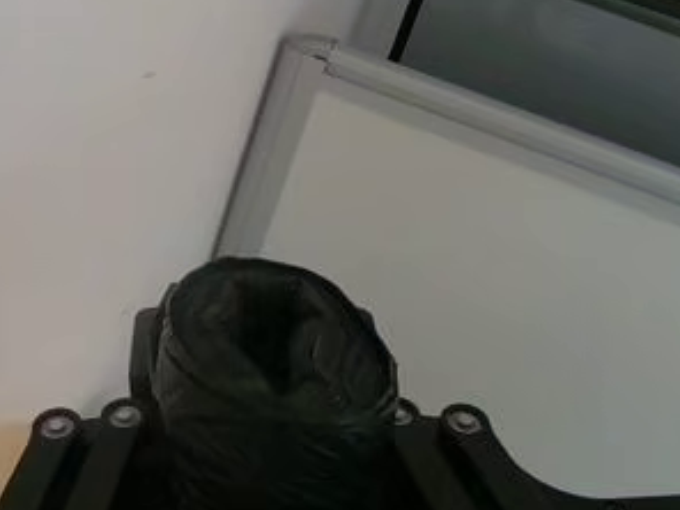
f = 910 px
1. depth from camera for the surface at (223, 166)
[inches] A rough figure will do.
about 28 inches
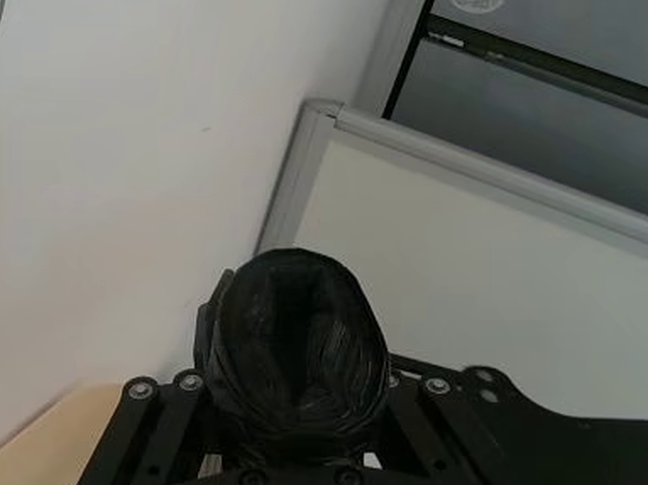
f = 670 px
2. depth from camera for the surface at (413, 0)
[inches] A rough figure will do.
about 41 inches
